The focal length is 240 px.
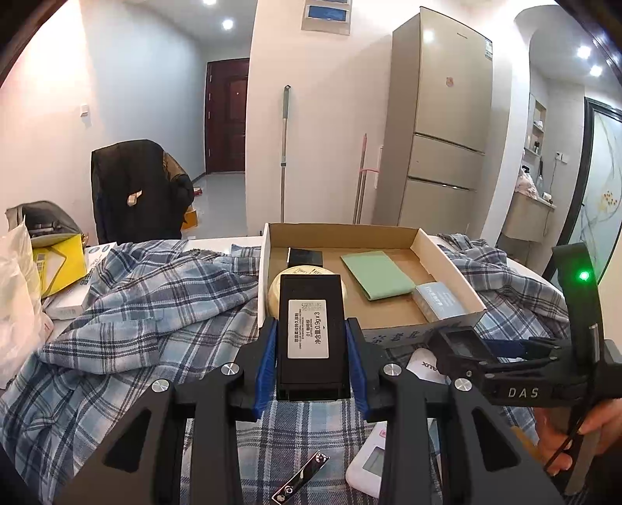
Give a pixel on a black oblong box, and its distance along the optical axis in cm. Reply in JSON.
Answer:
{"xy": [310, 329], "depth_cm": 11.4}

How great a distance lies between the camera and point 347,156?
149.9cm

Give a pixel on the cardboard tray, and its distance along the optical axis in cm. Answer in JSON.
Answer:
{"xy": [446, 263], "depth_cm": 28.5}

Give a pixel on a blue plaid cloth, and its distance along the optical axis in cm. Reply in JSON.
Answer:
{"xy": [154, 294], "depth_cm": 21.4}

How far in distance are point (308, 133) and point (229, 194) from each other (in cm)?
183.6

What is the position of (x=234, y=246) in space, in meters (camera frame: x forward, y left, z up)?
(0.346, 0.114, 0.024)

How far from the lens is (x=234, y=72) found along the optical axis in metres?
2.918

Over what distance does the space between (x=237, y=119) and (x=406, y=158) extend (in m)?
3.420

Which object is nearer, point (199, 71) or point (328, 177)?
point (328, 177)

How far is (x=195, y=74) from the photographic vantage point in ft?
8.249

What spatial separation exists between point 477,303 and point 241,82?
14.348ft

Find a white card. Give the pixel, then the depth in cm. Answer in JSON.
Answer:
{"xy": [426, 365], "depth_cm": 18.0}

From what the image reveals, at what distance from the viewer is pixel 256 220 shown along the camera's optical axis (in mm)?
1717

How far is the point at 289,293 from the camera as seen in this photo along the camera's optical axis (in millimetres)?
126

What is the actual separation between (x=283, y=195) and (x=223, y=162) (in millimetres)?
2907

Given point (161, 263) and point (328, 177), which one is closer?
point (161, 263)

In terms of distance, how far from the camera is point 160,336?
0.197 metres

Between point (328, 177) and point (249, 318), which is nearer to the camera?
point (249, 318)

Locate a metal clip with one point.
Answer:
(301,479)

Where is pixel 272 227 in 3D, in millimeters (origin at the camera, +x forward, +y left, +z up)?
(320, 52, 48)

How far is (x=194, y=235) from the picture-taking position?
1.909m

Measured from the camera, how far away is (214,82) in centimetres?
298.6
